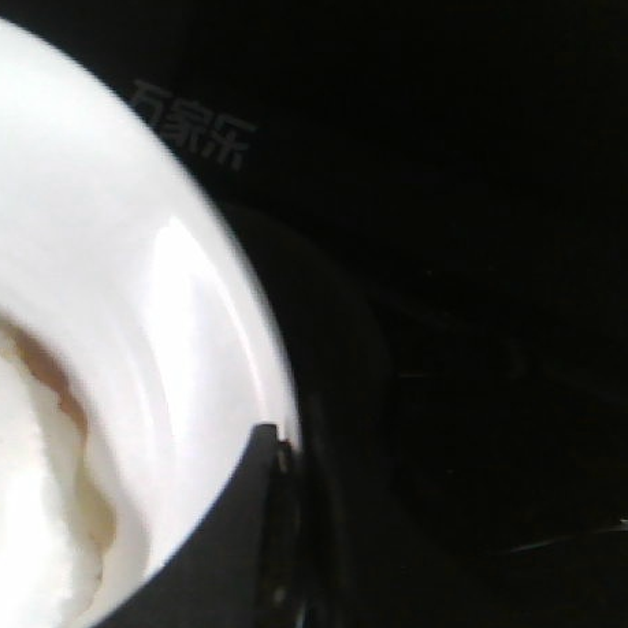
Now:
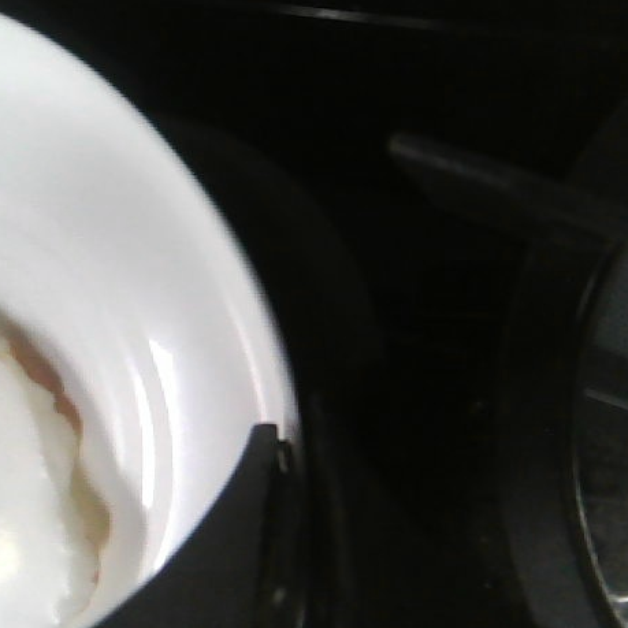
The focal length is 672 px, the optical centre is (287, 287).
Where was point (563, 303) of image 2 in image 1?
out of view
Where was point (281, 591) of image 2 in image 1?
on the gripper
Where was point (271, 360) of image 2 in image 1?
moved
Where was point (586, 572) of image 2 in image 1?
out of view
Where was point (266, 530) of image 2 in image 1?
on the gripper
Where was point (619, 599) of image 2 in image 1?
out of view
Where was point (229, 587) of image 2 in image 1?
on the gripper
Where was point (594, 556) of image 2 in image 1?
out of view
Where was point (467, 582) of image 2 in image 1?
on the gripper
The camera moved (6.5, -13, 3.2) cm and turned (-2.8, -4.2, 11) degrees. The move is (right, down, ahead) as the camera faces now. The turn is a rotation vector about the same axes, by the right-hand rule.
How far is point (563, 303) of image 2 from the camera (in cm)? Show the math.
Match in image 1: out of view, so can't triangulate
Depth by eye ≈ 12.2 cm
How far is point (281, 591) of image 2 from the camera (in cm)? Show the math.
Match in image 1: it moves with the camera, so can't triangulate
Depth by eye ≈ 8.0 cm
